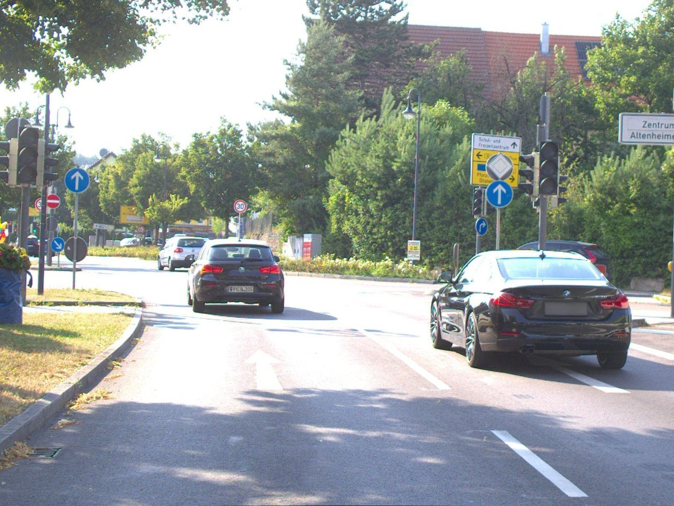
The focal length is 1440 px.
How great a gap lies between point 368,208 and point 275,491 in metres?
52.1

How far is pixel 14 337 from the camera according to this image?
1862cm

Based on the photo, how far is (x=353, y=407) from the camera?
12911mm

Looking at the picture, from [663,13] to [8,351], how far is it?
54.9 meters

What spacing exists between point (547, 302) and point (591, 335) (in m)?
0.60

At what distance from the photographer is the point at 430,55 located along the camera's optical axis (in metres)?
78.7

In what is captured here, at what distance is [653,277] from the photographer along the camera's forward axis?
158 feet

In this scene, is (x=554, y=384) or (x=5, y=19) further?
(x=5, y=19)

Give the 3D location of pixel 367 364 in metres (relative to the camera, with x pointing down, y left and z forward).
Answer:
(1.32, -0.36, 17.17)

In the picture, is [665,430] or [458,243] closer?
[665,430]

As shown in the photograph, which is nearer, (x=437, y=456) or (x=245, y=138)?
(x=437, y=456)

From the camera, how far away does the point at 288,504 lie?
8.12 m

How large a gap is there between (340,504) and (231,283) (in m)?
19.0

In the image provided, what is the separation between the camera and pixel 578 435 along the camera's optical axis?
11370 millimetres

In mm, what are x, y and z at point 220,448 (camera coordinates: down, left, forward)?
(1403, 838, 10419)

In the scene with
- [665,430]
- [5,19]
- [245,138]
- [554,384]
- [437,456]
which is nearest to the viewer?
[437,456]

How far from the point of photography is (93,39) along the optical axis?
1804 centimetres

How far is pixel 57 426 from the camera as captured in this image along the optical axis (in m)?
11.4

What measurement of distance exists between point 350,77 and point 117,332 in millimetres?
51770

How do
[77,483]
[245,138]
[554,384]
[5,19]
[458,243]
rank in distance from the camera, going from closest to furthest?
[77,483]
[554,384]
[5,19]
[458,243]
[245,138]

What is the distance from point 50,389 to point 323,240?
171ft

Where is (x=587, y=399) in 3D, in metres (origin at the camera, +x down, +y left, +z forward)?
(1.40, -2.40, 13.84)

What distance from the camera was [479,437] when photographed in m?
11.0
